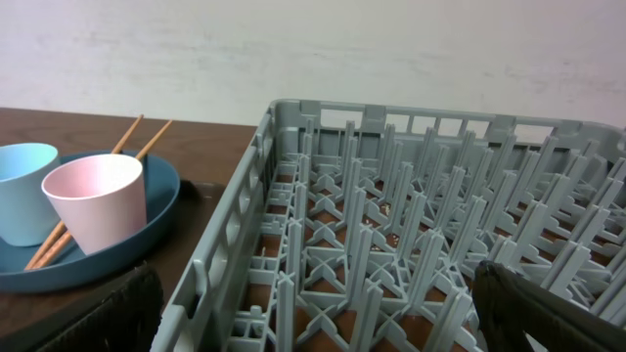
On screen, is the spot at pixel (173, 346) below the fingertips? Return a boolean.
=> true
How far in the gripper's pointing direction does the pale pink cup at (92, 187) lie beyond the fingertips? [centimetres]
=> 19.7
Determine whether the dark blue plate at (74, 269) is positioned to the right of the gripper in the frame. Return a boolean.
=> false
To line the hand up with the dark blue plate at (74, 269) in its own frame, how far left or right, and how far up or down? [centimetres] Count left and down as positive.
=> +18.7, +10.1
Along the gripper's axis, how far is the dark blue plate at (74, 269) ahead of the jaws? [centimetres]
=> 12.2
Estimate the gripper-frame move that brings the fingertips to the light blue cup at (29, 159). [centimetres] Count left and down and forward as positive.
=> +28.1, +4.6, +21.7
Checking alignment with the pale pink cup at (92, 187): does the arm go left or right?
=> left
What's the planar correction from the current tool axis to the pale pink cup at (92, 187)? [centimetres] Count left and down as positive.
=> +21.1, +6.6
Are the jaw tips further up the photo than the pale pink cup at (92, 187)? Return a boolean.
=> false
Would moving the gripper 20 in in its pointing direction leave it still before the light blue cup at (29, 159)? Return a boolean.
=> false
